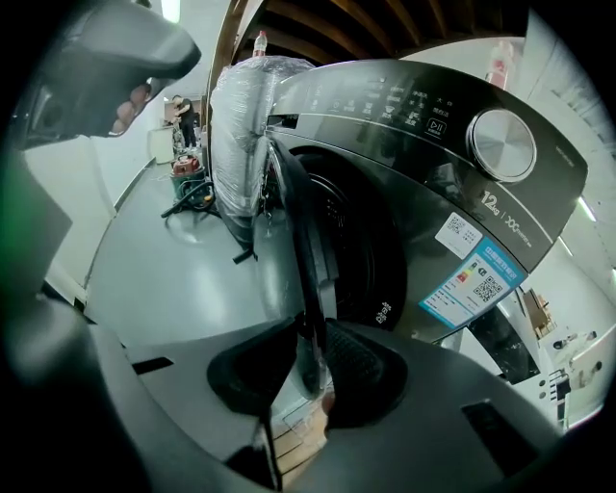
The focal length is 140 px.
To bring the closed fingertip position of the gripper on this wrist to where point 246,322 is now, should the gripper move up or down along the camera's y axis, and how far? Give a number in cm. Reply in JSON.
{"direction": "down", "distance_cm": 31.6}

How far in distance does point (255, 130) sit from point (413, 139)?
703 mm

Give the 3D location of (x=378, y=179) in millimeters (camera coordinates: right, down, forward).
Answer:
(80, -82, 154)

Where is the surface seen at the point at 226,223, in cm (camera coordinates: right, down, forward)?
(-62.9, -18.3, 98.5)

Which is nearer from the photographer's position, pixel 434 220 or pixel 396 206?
pixel 434 220

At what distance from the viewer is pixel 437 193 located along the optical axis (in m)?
0.110

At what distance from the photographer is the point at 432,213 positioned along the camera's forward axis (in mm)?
120

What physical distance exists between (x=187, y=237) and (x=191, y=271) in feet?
1.101

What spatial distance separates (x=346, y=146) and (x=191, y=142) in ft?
16.095

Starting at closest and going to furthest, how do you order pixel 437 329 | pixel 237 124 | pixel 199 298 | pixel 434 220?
1. pixel 434 220
2. pixel 437 329
3. pixel 237 124
4. pixel 199 298

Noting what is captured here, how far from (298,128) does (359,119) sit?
5.30 inches

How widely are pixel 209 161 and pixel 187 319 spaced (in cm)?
141.1

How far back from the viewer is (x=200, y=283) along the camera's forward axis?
714 mm

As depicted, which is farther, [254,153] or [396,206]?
[254,153]

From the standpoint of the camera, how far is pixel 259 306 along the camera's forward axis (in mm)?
714

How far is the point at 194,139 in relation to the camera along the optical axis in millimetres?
2667

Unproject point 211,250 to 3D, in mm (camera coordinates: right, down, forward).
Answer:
(-683, 17, 880)

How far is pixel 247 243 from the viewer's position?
90.5 cm

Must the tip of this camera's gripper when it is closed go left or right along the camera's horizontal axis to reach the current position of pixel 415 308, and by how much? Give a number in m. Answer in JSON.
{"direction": "right", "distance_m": 0.145}

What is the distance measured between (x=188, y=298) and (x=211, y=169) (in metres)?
1.270

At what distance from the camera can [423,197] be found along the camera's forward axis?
12.2 cm

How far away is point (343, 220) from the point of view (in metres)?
0.232

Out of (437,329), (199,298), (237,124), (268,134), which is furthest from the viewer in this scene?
(199,298)

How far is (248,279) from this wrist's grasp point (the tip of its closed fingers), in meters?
0.797

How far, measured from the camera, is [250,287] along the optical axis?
2.545ft

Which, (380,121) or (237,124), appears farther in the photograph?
(237,124)

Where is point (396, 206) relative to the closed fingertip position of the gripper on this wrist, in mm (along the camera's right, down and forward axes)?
(104, -101, 43)
